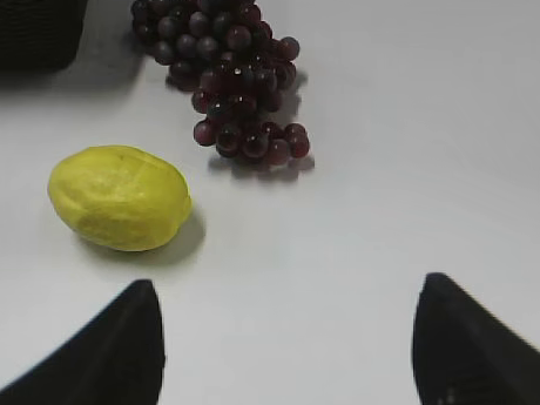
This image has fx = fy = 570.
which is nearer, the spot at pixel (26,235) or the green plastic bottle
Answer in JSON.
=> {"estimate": null}
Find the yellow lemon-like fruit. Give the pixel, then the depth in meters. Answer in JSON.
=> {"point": [121, 196], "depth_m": 0.353}
